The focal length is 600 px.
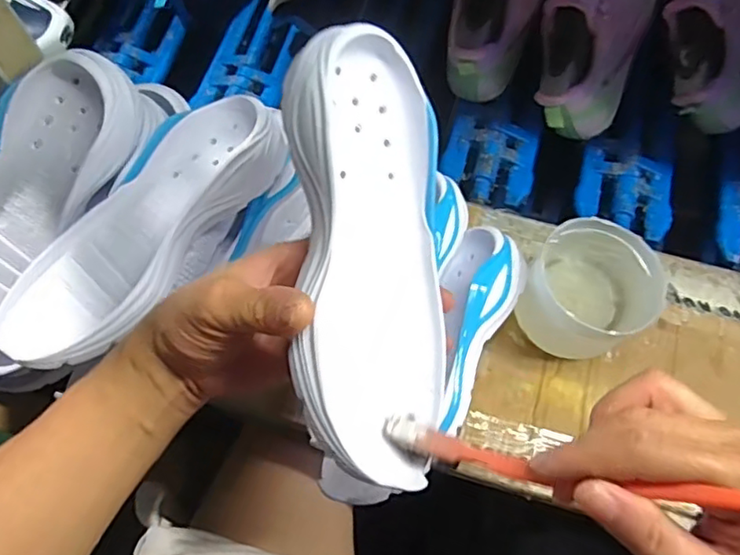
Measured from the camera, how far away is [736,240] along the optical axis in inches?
23.01

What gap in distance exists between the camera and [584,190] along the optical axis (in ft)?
1.960

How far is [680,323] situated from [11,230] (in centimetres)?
54.2

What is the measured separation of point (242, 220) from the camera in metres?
0.451

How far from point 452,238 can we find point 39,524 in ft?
1.080

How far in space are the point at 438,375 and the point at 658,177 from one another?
398mm

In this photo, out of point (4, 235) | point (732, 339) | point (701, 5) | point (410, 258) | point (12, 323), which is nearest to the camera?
point (410, 258)

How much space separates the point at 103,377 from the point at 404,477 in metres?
0.178

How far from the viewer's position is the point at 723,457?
23.5 cm

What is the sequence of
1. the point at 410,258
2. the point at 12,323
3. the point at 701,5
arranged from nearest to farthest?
1. the point at 410,258
2. the point at 12,323
3. the point at 701,5

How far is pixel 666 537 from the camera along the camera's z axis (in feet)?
0.774

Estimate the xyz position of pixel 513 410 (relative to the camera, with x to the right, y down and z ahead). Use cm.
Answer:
(11.6, 10.7, 48.5)

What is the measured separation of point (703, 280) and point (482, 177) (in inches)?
8.67

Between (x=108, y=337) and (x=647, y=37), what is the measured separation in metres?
0.599

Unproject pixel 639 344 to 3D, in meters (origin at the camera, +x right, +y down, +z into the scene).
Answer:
(0.226, 0.056, 0.502)

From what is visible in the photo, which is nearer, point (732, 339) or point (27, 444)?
point (27, 444)

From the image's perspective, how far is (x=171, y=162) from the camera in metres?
0.433

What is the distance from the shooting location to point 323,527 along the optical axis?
608mm

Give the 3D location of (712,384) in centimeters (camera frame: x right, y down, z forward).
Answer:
(28.4, 8.8, 49.7)

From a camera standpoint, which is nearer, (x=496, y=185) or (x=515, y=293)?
(x=515, y=293)

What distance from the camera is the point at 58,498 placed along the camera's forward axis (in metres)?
0.329

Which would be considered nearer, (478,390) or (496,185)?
(478,390)

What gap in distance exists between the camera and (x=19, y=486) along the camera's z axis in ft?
1.049
